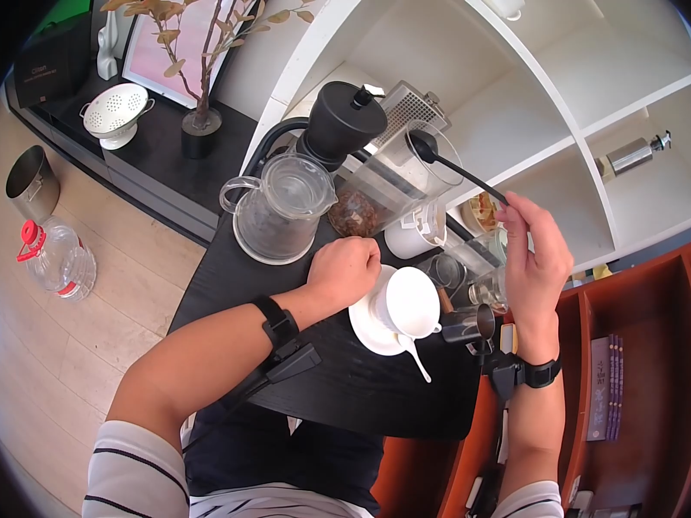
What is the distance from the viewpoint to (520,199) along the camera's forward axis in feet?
0.669

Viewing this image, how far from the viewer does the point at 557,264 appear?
180 millimetres

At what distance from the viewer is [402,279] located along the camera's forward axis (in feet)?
1.162

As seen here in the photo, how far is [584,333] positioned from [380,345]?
0.492 metres

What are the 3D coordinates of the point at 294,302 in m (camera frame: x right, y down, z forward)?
(-0.057, 0.049, 0.290)

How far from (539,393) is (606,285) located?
1.749 ft

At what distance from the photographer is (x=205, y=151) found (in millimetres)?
699

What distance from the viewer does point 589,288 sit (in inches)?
18.11

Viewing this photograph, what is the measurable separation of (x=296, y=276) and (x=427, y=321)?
0.199 m

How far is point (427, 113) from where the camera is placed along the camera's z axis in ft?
1.347

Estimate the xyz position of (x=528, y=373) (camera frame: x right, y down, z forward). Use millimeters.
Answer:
(216, 136, 239)

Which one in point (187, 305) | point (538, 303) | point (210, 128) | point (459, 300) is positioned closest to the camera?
point (538, 303)

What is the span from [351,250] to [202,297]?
204 mm

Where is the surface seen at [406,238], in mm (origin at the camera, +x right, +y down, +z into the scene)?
(112, -39, 483)

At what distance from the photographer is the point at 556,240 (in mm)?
182

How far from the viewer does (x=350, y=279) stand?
13.03 inches

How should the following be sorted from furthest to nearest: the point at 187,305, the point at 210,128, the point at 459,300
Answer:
the point at 210,128 > the point at 459,300 > the point at 187,305

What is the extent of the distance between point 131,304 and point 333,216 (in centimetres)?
87.5

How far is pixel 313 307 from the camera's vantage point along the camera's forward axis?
0.298 m

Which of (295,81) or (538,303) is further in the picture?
(295,81)

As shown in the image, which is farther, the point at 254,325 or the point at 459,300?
the point at 459,300

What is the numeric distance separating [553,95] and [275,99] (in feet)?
1.384
